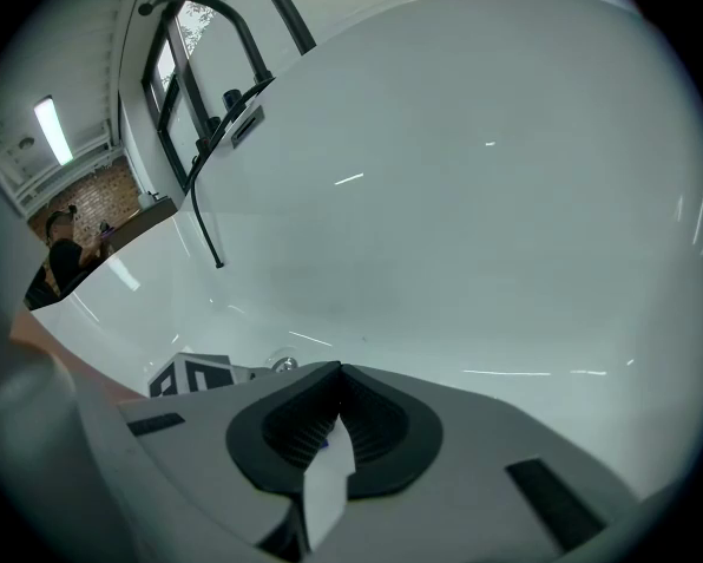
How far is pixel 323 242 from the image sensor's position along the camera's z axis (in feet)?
0.820

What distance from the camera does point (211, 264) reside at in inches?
19.72

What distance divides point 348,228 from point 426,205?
9.8 centimetres

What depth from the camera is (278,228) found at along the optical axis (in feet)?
0.920

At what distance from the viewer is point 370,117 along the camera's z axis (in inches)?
5.76

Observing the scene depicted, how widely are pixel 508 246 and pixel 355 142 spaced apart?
0.195 metres

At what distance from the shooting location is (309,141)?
188 millimetres

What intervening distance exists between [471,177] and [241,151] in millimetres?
356

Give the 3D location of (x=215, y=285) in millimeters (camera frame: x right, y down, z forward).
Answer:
(-481, 15, 537)

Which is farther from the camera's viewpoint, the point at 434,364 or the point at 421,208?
the point at 434,364

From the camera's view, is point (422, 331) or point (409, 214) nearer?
point (409, 214)

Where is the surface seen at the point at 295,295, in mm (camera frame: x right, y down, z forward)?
(-109, 28, 337)

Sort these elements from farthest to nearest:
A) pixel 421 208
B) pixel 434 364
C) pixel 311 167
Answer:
pixel 434 364
pixel 311 167
pixel 421 208

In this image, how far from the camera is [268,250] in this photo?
0.320 meters

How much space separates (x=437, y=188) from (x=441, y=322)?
16.2cm

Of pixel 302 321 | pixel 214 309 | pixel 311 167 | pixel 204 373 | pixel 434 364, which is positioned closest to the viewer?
pixel 204 373

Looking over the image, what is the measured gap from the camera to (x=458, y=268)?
0.587 feet

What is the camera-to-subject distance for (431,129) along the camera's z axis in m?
0.130

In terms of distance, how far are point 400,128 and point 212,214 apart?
48.0cm

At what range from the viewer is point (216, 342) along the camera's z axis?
588mm

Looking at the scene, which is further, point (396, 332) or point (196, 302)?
point (196, 302)

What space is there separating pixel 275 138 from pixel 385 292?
274 millimetres

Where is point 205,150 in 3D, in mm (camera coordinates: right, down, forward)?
(-372, -336, 311)
